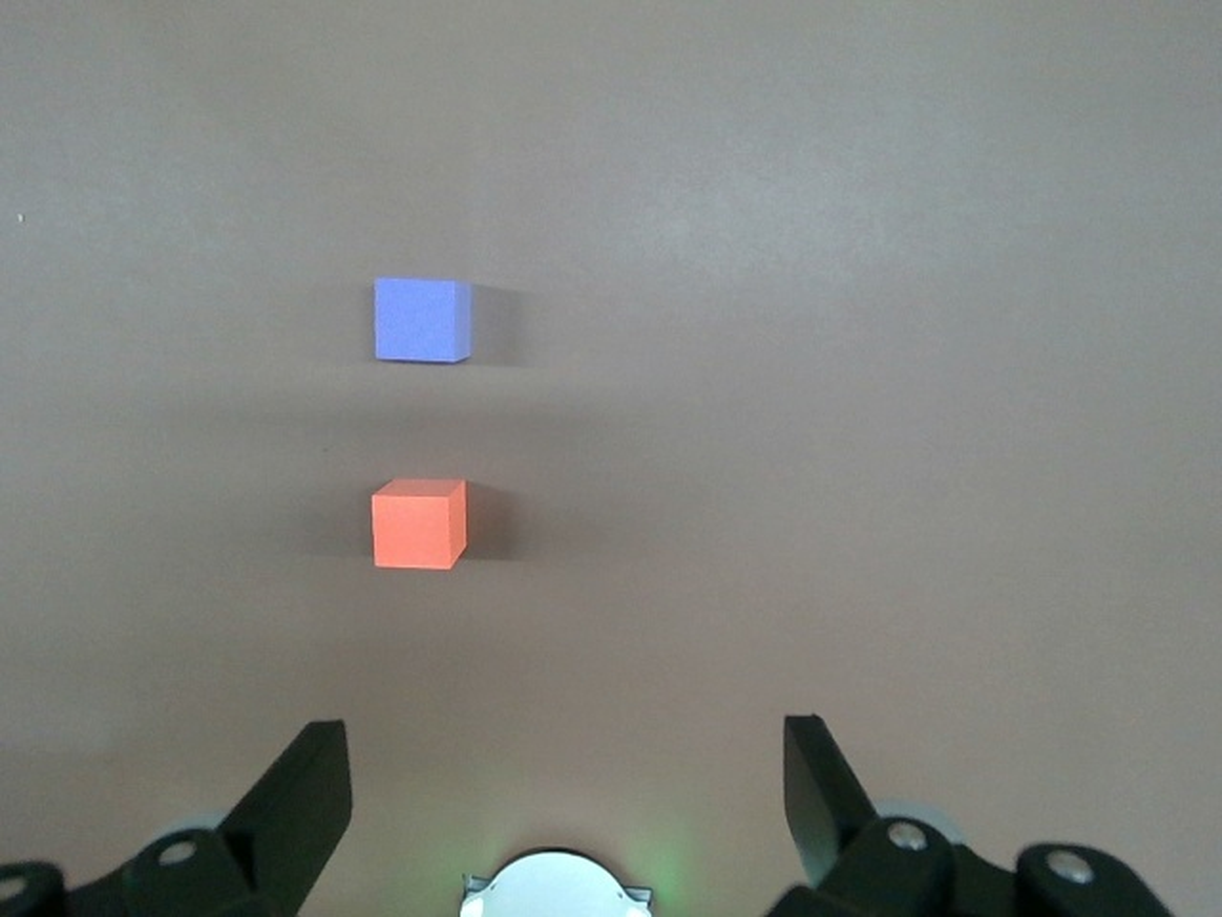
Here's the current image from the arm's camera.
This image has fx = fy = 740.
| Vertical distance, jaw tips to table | 19 inches |
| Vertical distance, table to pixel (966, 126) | 0 inches |
